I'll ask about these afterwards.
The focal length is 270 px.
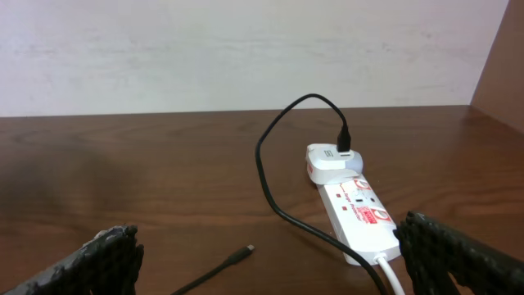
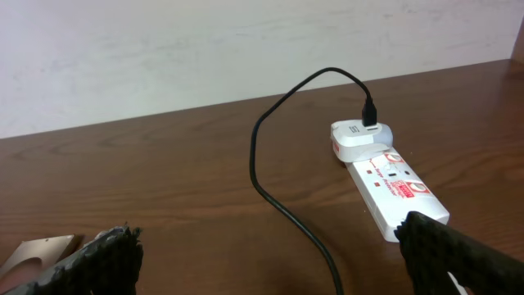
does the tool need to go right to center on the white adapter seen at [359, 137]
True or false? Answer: true
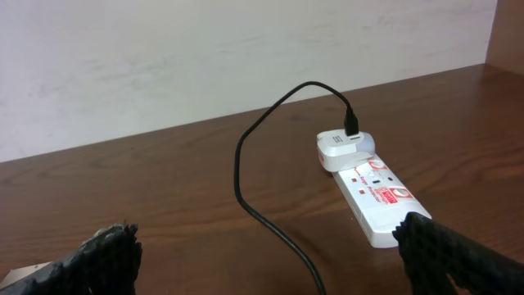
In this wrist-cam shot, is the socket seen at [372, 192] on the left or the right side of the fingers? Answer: right
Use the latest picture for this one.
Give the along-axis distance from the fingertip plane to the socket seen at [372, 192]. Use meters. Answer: 0.18 m
